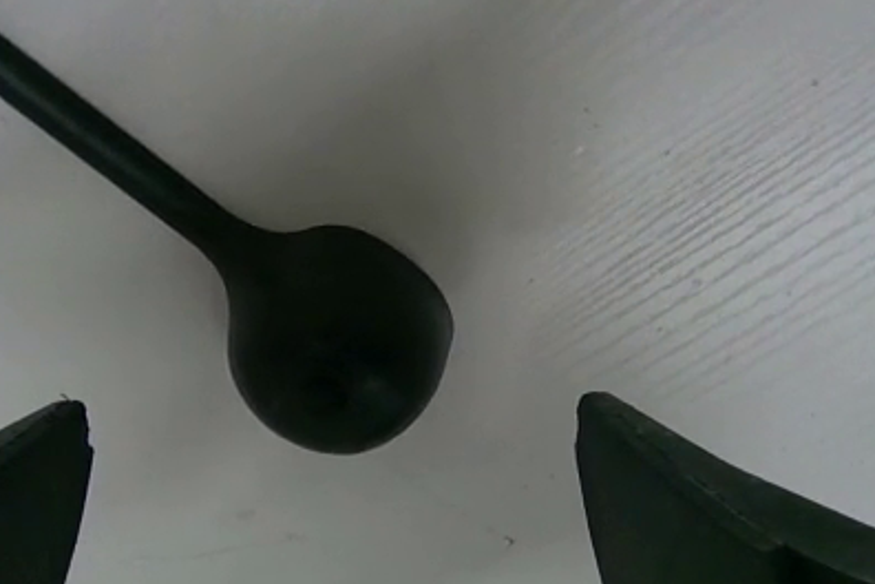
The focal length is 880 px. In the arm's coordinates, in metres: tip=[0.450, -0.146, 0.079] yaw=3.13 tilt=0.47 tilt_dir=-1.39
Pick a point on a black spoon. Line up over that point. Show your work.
Black spoon: pixel (341, 328)
Where the gripper would land: (348, 349)
Offset right in the image ≈ -0.001 m
Offset up in the image ≈ 0.004 m
Image right, in the arm's axes = (cos(yaw), sin(yaw)) = (cos(3.13), sin(3.13)) = (-1.000, 0.012)
Image up, in the arm's axes = (-sin(yaw), cos(yaw)) = (-0.012, -1.000)
Move = offset right × image right + offset up × image up = -0.001 × (-1.000, 0.012) + 0.004 × (-0.012, -1.000) = (0.001, -0.004) m
Target = tip + move = (0.450, -0.146) + (0.001, -0.004) = (0.451, -0.150) m
Length of the move = √(0.001² + (-0.004)²) = 0.004 m
Already lined up (within 0.02 m)? 0.004 < 0.02, so yes
